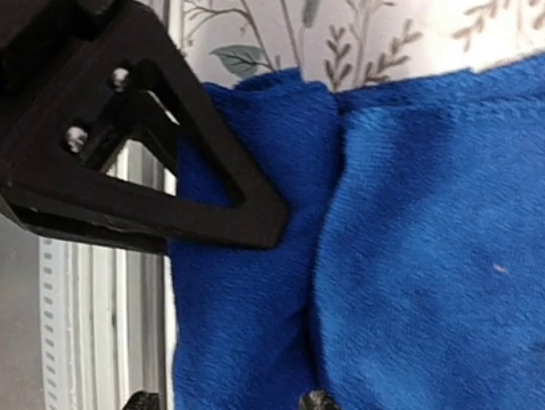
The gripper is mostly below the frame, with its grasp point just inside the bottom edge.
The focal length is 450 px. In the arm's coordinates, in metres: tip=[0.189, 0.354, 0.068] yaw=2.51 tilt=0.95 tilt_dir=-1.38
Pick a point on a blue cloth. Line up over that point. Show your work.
Blue cloth: pixel (455, 272)
Spot straight below the gripper: (339, 364)
Offset right in the picture ~ 0.034 m
Offset up in the picture ~ 0.028 m
Picture right, in the arm's axes = (cos(yaw), sin(yaw)) = (cos(2.51), sin(2.51)) = (-0.807, 0.590)
Picture up, in the arm's axes = (-sin(yaw), cos(yaw)) = (-0.590, -0.807)
Move = offset right * picture right + offset up * picture up = 0.034 * (-0.807, 0.590) + 0.028 * (-0.590, -0.807) = (-0.044, -0.003) m
Goal = tip + move = (0.189, 0.354) + (-0.044, -0.003) = (0.145, 0.351) m
Length of the move = sqrt((-0.044)**2 + (-0.003)**2) = 0.044 m
Already lined up (within 0.02 m)? 0.044 >= 0.02, so no
